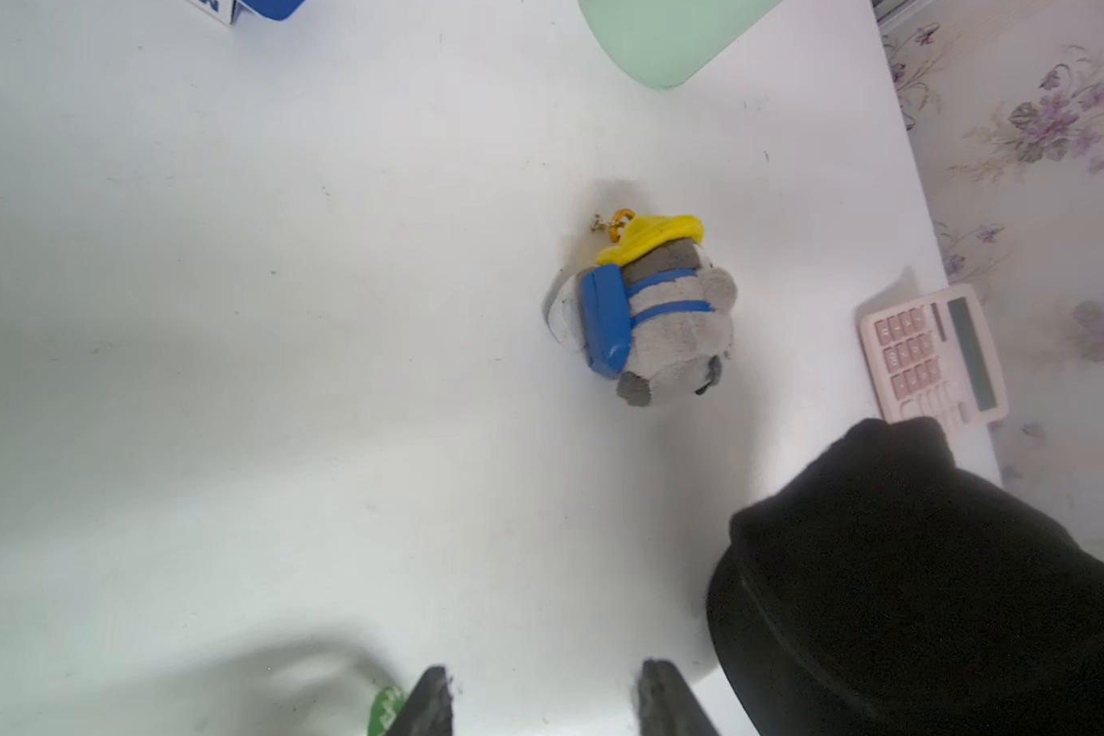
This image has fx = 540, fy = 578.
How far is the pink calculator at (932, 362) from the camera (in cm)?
44.2
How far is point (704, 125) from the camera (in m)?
0.37
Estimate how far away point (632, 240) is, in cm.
25.2
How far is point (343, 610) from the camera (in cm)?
19.1
